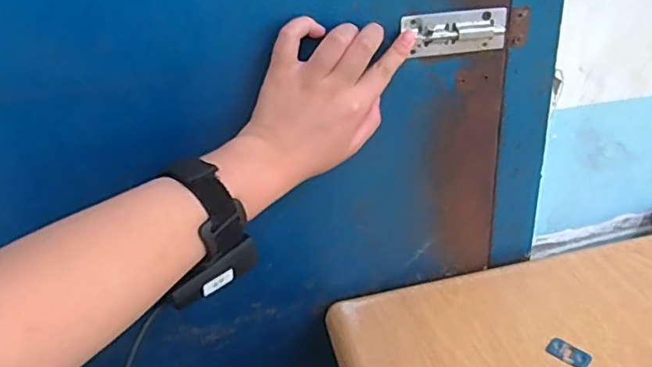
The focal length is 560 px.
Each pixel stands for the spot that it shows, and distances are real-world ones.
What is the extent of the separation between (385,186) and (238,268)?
159mm

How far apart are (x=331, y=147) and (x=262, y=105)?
0.058 metres

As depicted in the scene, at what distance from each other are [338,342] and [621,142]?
1.152 feet

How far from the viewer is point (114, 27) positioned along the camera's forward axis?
384 mm

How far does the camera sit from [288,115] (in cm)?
39.8

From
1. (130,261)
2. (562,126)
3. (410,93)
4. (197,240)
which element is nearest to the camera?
(130,261)

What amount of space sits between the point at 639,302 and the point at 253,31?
1.369 ft

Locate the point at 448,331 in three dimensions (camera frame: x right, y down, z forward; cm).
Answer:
(10.9, 13.1, 48.9)

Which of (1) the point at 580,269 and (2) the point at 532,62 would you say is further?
(1) the point at 580,269

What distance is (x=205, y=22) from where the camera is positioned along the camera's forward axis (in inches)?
15.49

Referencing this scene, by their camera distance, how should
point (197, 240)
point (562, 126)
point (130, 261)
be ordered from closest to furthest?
1. point (130, 261)
2. point (197, 240)
3. point (562, 126)

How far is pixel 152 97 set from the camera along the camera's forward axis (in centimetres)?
41.1

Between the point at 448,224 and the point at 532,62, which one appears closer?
the point at 532,62

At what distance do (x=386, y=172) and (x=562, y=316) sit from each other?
0.206m

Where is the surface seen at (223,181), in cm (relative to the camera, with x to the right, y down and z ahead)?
(-6.4, -0.1, 35.7)

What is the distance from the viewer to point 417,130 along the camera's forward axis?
47.9 cm

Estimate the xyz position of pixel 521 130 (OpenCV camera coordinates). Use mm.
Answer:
(181, -48, 497)

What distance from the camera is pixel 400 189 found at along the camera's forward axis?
0.504 meters

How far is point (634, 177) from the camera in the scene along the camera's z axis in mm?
581

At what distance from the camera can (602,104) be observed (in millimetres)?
526

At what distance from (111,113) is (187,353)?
237 millimetres

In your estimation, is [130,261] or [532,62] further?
[532,62]

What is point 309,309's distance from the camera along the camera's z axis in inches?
21.32
